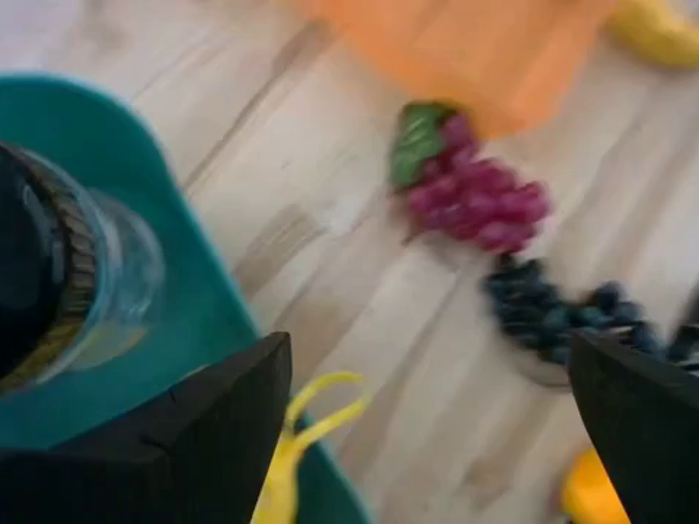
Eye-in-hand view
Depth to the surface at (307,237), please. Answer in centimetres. ~32.5 cm.
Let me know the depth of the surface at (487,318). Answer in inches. ~13.6 in.
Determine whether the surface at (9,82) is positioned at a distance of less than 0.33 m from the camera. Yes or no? Yes.
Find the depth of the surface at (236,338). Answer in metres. ~0.310 m.
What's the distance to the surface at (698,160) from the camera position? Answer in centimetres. ~38.8 cm.
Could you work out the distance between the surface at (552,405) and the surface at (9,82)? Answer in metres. ~0.375 m.
